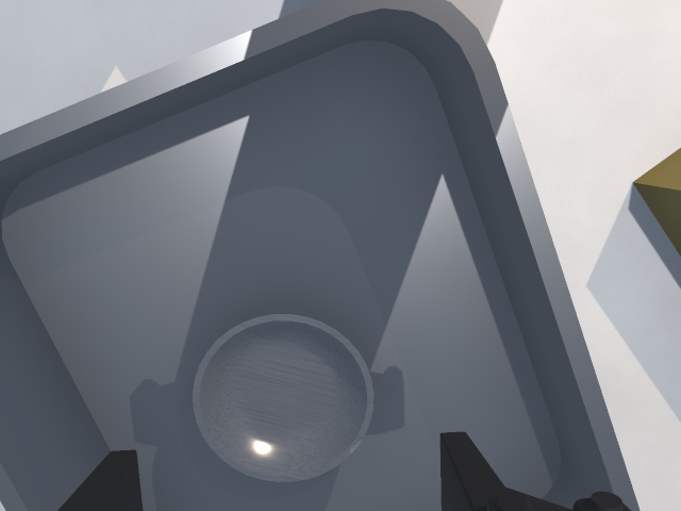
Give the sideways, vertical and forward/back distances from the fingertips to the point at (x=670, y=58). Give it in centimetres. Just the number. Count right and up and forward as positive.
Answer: [15.7, 11.0, 14.6]
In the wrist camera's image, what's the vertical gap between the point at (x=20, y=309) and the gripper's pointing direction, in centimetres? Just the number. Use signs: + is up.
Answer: 0.3
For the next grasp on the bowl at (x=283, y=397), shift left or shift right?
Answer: left
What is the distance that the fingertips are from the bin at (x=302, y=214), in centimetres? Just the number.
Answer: 15.2
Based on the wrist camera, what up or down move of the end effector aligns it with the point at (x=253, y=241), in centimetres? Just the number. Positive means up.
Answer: 3.1
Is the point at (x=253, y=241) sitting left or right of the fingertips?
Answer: left
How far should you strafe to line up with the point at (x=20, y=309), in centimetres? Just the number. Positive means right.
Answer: -12.4
